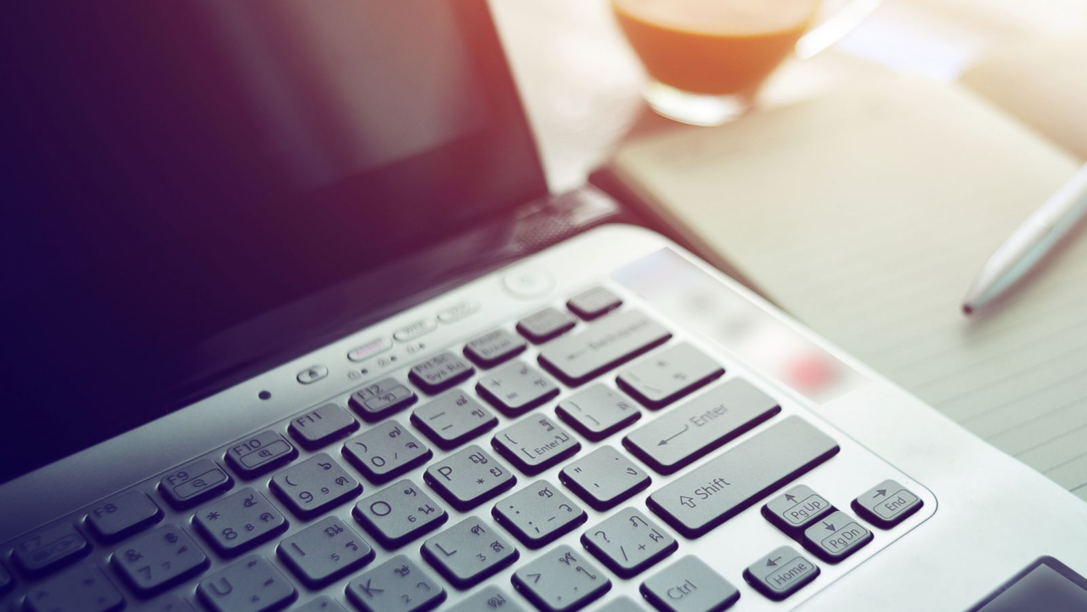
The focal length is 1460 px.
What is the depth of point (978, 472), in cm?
32.1
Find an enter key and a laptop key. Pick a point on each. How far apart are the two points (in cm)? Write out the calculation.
Enter key: pixel (700, 425), depth ≈ 32.8 cm
Laptop key: pixel (742, 477), depth ≈ 31.5 cm
Offset in the image plane ≈ 1.3 cm
Depth offset = 32.8 − 31.5 = 1.3 cm
Distance = √(offset in the image plane² + depth offset²) = √(1.3² + 1.3²) = 1.8 cm
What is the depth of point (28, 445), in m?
0.33
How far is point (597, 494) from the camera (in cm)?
30.9
